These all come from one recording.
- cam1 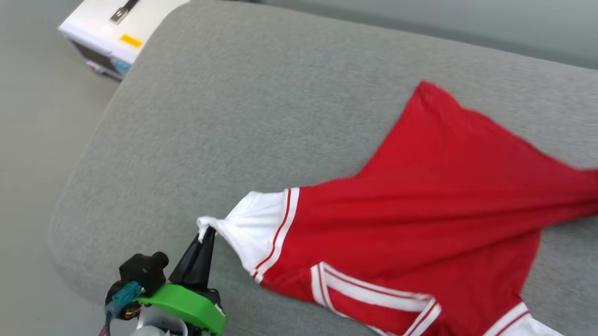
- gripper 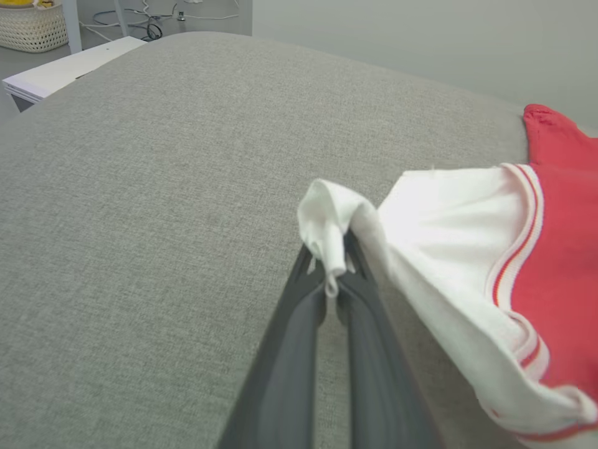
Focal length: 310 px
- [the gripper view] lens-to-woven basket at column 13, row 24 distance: 0.924 metres.
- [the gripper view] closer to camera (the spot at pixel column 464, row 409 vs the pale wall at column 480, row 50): The spot at pixel column 464, row 409.
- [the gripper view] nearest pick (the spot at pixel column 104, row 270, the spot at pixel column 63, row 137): The spot at pixel column 104, row 270.
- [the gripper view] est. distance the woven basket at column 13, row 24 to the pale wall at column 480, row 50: 1.323 metres.
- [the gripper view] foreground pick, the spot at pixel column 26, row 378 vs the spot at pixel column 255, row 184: The spot at pixel column 26, row 378.
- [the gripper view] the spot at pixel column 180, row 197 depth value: 0.195 metres.
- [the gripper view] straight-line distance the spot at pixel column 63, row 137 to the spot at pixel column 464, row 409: 0.306 metres.
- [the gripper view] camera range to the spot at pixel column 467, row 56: 0.555 metres.
